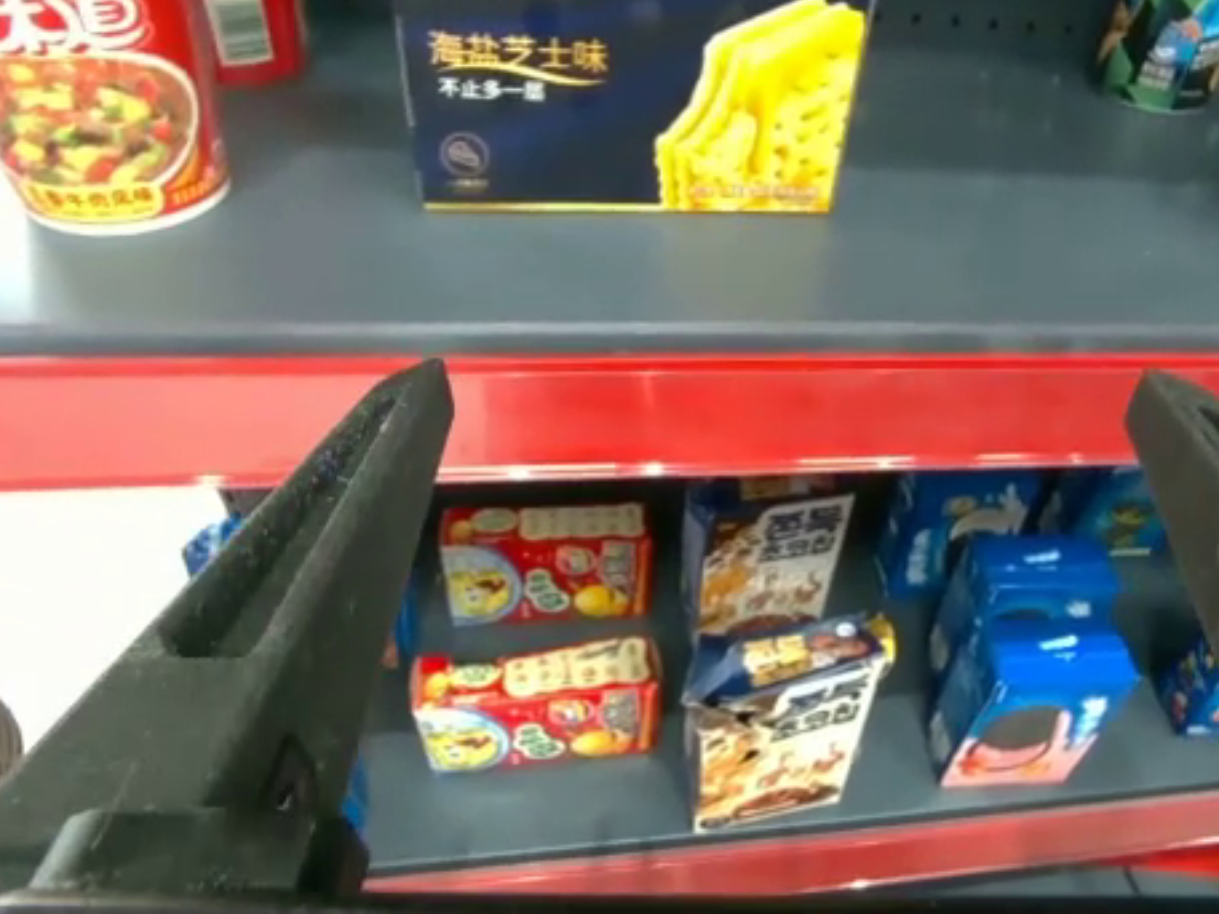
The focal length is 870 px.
<question>What's the blue box @ (1046, 674)'s width?</question>
<answer>roughly 11.8 centimetres</answer>
<question>Looking at this photo, what's the depth of the blue box @ (1046, 674)?</question>
<answer>roughly 53.4 centimetres</answer>
